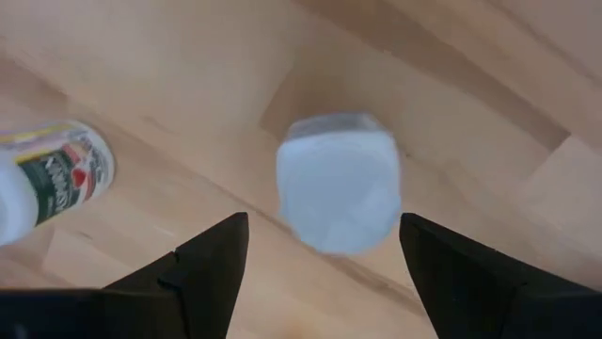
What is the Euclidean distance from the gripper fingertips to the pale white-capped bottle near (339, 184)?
1.7 centimeters
